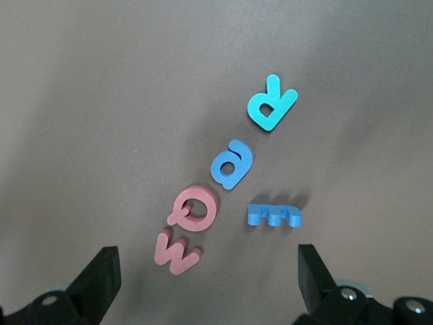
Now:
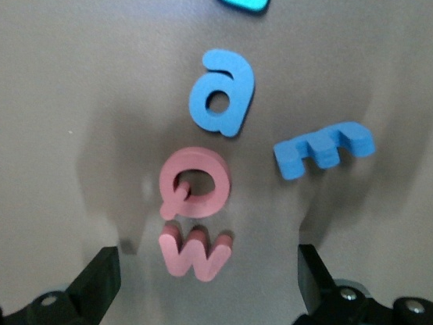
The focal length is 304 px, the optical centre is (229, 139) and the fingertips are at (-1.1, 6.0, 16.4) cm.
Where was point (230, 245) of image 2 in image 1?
[200, 256]
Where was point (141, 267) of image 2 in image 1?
[142, 253]
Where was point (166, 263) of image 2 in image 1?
[155, 253]
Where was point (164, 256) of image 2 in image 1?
[156, 247]
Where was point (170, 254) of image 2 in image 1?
[161, 247]
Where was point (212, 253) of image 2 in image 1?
[186, 257]
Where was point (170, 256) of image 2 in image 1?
[160, 249]
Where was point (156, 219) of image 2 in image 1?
[161, 222]
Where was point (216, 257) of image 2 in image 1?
[187, 260]
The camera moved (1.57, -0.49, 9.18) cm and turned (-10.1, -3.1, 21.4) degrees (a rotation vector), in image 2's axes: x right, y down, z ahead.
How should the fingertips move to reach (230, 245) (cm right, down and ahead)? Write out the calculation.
In image 1: (200, 256)
Lens distortion: small
Corrected for the turn = (200, 256) rotated by (10.1, 3.1, -21.4) degrees = (250, 198)
Disparity in y = 198 - 245 = -47 px
Pixels from centre = 198 - 139 = 59 px
Depth = (focal length * move down - pixels from centre * move ahead) / disparity = (304 * (-0.49) - 59 * 9.18) / (-47) = (-148.96 - 541.62) / (-47) = -690.58 / (-47) = 14.7 cm
Right of the camera = (x - centre x) * depth / focal length = (230 - 229) * 14.7 / 304 = 0.0 cm
Down from the camera = (y - centre y) * depth / focal length = (245 - 139) * 14.7 / 304 = 5.1 cm
From the fingertips = (right, down, depth) - fingertips = (0.0, 5.1, 14.7) - (-1.1, 6.0, 16.4) = (1.1, -0.9, -1.7) cm
Between the fingers? yes
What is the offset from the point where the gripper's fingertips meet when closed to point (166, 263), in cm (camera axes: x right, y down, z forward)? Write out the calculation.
In image 1: (155, 253)
Lens distortion: small
Corrected for the turn = (155, 253) rotated by (10.1, 3.1, -21.4) degrees = (209, 210)
Disparity in y = 210 - 263 = -53 px
Pixels from centre = 210 - 139 = 71 px
Depth = (focal length * move down - pixels from centre * move ahead) / disparity = (304 * (-0.49) - 71 * 9.18) / (-53) = (-148.96 - 651.78) / (-53) = -800.74 / (-53) = 15.1 cm
Right of the camera = (x - centre x) * depth / focal length = (166 - 229) * 15.1 / 304 = -3.1 cm
Down from the camera = (y - centre y) * depth / focal length = (263 - 139) * 15.1 / 304 = 6.2 cm
From the fingertips = (right, down, depth) - fingertips = (-3.1, 6.2, 15.1) - (-1.1, 6.0, 16.4) = (-2.0, 0.2, -1.3) cm
Between the fingers? maybe
